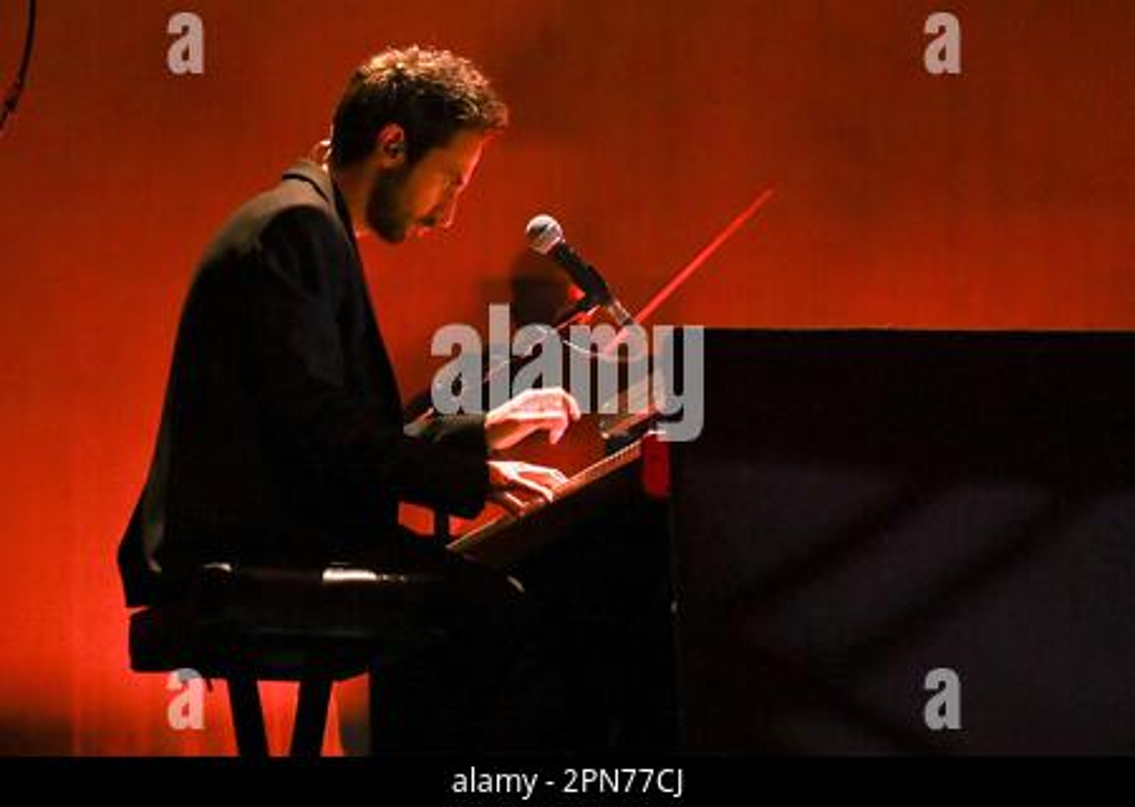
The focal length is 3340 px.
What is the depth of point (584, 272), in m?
5.250
